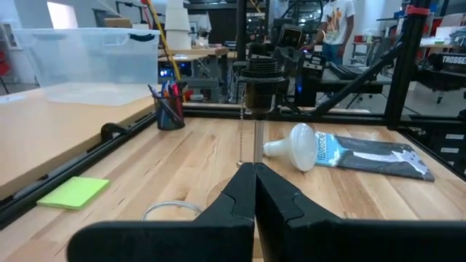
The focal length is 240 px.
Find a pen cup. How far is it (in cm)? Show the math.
Location: (169, 105)
Edge pixels: (168, 97), (171, 129)
Size in the image = sqrt((171 - 168)^2 + (129 - 97)^2) = 32 px
True size ≈ 9.2 cm
Depth = focal length * true size / size in the image = 240 * 9.2 / 32 = 69.0 cm
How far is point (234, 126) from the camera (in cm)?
68.9
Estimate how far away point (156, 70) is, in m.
0.993
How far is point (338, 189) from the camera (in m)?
0.404
